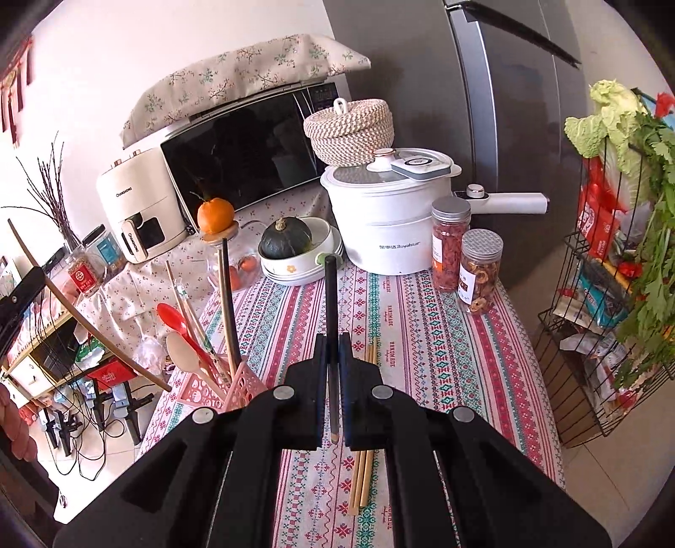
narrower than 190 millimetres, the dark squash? Yes
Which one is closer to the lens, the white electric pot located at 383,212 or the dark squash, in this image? The white electric pot
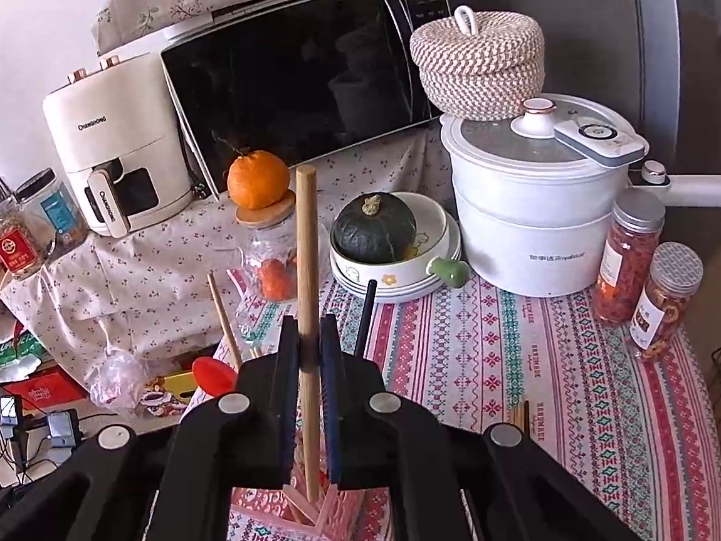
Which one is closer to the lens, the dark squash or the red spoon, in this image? The red spoon
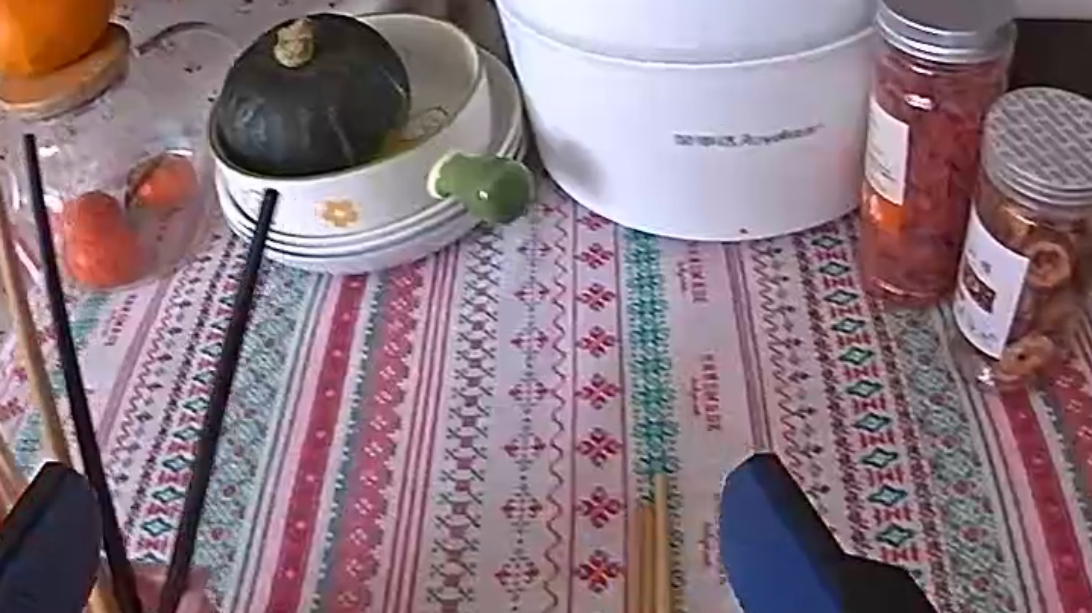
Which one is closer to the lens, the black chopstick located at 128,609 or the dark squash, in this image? The black chopstick
